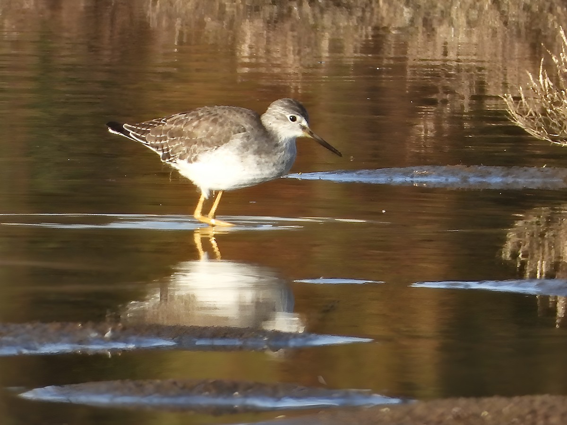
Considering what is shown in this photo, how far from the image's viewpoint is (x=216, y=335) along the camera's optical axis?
737 centimetres

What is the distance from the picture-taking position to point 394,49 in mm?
29297

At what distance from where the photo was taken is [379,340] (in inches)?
295

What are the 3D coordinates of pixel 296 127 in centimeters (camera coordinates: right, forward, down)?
(11, 1140, -74)

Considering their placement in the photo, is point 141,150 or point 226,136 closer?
point 226,136

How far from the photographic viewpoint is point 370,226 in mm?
11195

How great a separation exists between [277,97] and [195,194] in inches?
299

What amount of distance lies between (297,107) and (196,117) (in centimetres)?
101

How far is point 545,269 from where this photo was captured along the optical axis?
9.60 m

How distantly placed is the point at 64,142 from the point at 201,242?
5.67 meters

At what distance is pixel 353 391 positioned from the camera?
6.46 meters

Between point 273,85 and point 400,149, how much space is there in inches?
245

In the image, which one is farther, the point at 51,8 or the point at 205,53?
the point at 51,8

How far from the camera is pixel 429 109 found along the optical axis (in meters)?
20.1

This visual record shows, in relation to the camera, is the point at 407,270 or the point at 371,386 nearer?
the point at 371,386

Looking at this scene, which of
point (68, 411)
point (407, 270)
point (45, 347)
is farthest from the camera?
point (407, 270)

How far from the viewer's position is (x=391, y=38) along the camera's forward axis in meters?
32.1

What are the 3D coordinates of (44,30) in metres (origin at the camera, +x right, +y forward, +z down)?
(-5.63, 30.88, -4.29)

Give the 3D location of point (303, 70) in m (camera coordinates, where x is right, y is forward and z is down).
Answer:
(0.37, 24.80, -2.69)

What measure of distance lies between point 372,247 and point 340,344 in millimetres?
2975

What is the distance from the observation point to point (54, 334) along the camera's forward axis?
7.37m

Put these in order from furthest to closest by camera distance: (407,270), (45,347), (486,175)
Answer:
1. (486,175)
2. (407,270)
3. (45,347)

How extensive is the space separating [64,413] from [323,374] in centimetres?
141
